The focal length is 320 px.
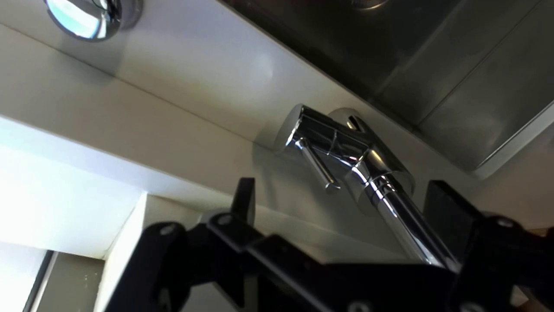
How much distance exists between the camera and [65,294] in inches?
8.76

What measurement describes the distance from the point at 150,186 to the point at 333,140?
0.470 feet

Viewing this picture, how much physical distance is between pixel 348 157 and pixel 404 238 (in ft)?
0.257

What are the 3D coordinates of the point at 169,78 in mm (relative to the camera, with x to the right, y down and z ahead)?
(-95, -68, 274)

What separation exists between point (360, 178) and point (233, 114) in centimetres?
13.4

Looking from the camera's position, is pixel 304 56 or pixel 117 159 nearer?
pixel 117 159

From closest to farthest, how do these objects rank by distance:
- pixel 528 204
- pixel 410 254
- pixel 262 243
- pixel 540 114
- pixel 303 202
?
1. pixel 262 243
2. pixel 410 254
3. pixel 303 202
4. pixel 540 114
5. pixel 528 204

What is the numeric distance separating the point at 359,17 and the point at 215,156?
1.097 feet

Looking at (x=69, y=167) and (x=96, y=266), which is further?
(x=96, y=266)

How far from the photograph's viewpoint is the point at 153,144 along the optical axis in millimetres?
228

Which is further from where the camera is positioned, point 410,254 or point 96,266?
point 96,266

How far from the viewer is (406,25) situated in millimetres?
493

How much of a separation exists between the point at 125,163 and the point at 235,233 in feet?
0.412

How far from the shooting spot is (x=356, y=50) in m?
0.497

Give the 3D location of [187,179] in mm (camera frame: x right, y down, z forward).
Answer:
(-65, 15, 222)

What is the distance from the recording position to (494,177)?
0.481m

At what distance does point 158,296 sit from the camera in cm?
7.9

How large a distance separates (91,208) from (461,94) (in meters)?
0.597

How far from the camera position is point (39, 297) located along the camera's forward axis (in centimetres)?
22.2

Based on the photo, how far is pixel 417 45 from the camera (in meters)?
0.517

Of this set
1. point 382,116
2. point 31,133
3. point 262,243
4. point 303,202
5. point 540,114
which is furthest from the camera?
point 540,114

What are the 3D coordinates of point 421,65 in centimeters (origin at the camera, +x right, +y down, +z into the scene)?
(24.2, -15.7, 54.0)

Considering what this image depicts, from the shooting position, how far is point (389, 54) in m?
0.515
